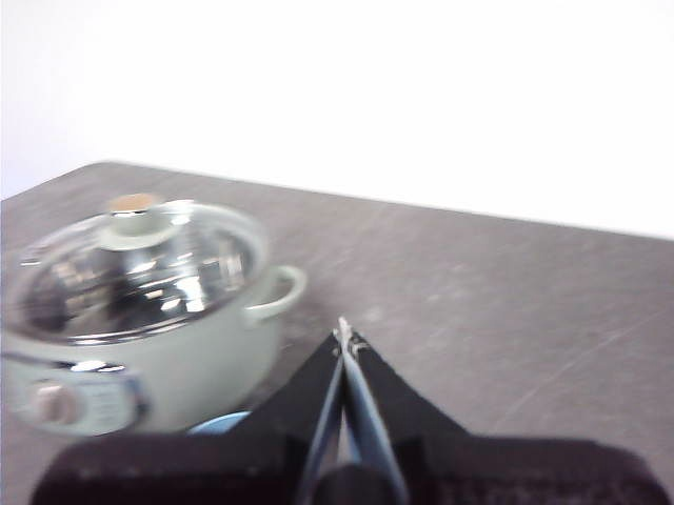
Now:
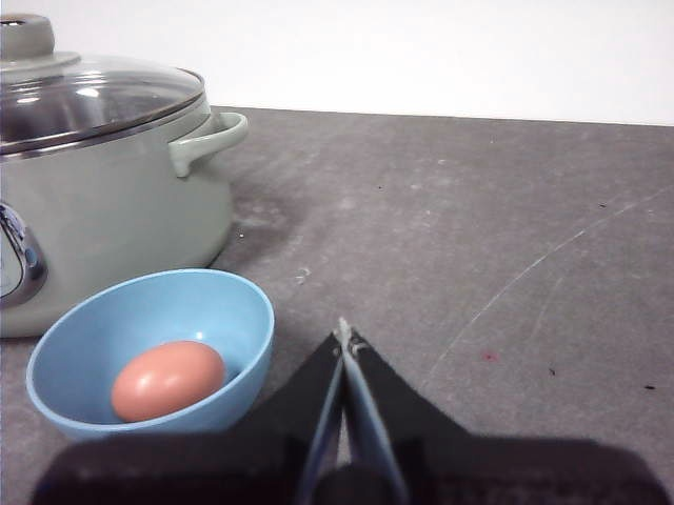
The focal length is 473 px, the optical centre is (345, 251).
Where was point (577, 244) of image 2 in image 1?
[566, 377]
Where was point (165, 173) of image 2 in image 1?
[238, 327]
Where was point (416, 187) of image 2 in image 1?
[435, 299]
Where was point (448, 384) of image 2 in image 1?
out of view
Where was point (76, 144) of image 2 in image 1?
[184, 323]
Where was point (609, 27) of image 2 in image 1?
[613, 152]
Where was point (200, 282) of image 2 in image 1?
hidden
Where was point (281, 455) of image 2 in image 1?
on the gripper
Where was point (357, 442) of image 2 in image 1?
on the gripper
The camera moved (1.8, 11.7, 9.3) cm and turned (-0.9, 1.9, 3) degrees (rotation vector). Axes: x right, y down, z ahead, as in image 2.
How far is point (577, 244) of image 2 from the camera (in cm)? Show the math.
Match in image 1: (566, 377)
Lens distortion: small
Corrected for the turn = (566, 377) rotated by (0.9, -1.9, -3) degrees = (552, 356)
Disparity in y = 356 - 244 = 112 px
Pixels from centre = 356 - 251 = 105 px
Depth = (focal length × move down - pixels from centre × move ahead) / disparity = (473 × 11.7 - 105 × 9.3) / 112 = (5534.1 - 976.5) / 112 = 4557.6 / 112 = 40.7 cm
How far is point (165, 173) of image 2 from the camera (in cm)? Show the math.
Match in image 1: (238, 327)
Lens distortion: small
Corrected for the turn = (238, 327) rotated by (0.9, -1.9, -3) degrees = (226, 326)
Disparity in y = 326 - 173 = 153 px
Pixels from centre = 326 - 251 = 75 px
Depth = (focal length × move down - pixels from centre × move ahead) / disparity = (473 × 11.7 - 75 × 9.3) / 153 = (5534.1 - 697.5) / 153 = 4836.6 / 153 = 31.6 cm
